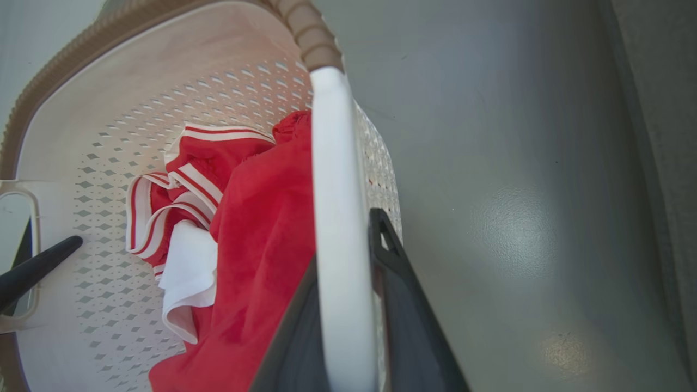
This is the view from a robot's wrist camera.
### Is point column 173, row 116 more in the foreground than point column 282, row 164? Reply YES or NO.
NO

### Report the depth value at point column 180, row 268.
roughly 7.8 in

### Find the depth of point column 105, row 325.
roughly 8.0 in

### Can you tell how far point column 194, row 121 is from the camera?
roughly 8.1 in

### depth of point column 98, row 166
roughly 8.5 in

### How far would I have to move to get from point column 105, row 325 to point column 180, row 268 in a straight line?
roughly 3.4 in

